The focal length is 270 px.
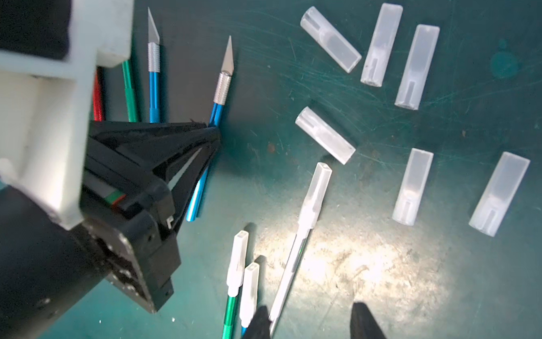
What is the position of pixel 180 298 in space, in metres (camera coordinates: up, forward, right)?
(-0.109, 0.261, -0.080)

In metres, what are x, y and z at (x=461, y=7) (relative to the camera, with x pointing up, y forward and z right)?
(0.078, 0.129, 0.099)

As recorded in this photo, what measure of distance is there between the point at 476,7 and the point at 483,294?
0.14m

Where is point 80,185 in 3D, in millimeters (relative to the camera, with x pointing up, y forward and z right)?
(-6, 117, -74)

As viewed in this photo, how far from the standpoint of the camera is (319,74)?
170 mm

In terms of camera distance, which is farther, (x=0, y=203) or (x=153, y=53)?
(x=153, y=53)

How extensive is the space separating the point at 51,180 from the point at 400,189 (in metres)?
0.16

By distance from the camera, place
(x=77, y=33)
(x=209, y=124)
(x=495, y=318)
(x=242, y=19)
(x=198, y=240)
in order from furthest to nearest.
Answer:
1. (x=198, y=240)
2. (x=209, y=124)
3. (x=242, y=19)
4. (x=495, y=318)
5. (x=77, y=33)

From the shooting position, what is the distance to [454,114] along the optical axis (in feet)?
0.45

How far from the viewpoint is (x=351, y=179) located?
16.9 centimetres

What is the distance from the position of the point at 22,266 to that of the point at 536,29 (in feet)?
0.78

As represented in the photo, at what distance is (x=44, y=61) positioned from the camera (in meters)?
0.10

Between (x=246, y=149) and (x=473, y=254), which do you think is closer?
(x=473, y=254)

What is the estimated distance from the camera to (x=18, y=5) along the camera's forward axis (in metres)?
0.09

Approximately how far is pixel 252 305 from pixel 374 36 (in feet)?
0.65

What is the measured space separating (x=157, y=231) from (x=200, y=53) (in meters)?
0.14

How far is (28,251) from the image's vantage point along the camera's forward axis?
11.5 cm

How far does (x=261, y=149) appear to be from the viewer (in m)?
0.20

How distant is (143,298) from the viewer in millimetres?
145

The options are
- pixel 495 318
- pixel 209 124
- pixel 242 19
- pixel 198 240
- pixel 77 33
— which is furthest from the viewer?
pixel 198 240

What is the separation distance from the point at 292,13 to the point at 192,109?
0.334 feet

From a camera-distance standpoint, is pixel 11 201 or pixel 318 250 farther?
pixel 318 250

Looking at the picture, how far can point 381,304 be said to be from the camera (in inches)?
6.71
